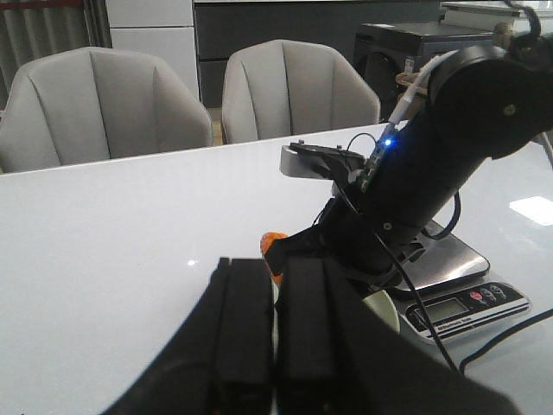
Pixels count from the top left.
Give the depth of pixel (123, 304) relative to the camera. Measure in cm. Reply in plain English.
The camera sees pixel (123, 304) at a depth of 49.3 centimetres.
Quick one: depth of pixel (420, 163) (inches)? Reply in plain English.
In this image, the depth of pixel (420, 163) is roughly 11.3 inches.
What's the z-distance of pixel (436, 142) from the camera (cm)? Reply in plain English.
Relative to the camera, pixel (436, 142) sits at a depth of 27.9 centimetres.
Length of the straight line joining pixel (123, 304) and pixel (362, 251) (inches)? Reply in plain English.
Pixel (123, 304) and pixel (362, 251) are 12.2 inches apart.
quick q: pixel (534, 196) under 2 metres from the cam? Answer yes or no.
Yes.
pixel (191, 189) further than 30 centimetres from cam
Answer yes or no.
Yes.
